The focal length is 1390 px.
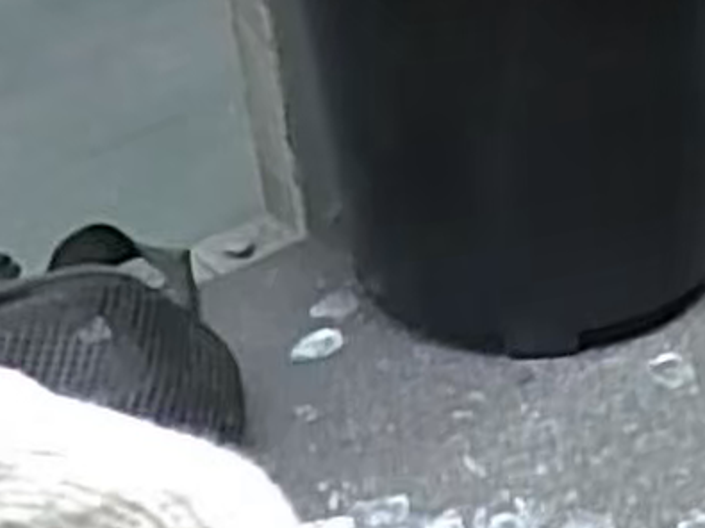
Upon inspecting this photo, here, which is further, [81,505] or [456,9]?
[456,9]

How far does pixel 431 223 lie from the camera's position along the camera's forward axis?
1.852 ft

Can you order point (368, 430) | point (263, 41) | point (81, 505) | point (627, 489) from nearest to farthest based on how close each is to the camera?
point (81, 505), point (627, 489), point (368, 430), point (263, 41)

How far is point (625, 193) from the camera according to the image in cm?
55.4

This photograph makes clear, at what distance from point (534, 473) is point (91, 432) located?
1.082 ft

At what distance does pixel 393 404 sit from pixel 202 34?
448 millimetres

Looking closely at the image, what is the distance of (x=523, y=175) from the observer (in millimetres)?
531

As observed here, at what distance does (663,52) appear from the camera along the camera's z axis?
1.670 ft

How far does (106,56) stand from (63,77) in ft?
0.181

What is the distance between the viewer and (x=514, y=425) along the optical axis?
1.667 ft

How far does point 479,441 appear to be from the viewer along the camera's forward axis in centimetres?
50.5

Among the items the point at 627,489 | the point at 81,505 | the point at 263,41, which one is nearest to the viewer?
the point at 81,505

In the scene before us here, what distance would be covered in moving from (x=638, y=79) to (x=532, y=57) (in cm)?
5.3

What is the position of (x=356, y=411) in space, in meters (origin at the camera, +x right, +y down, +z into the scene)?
(0.002, 0.057, 0.538)

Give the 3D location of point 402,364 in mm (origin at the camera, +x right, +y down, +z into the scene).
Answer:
(20, 40, 555)

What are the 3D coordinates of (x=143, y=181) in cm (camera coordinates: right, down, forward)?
(-12.6, -5.0, 85.7)

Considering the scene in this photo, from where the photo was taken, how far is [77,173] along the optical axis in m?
0.868

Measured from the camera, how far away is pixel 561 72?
0.497 m

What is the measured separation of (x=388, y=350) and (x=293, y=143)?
0.124 metres

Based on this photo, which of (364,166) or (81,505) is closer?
(81,505)

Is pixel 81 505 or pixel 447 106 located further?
pixel 447 106

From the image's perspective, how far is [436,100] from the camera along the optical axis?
0.515 metres

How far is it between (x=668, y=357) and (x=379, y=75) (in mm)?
156
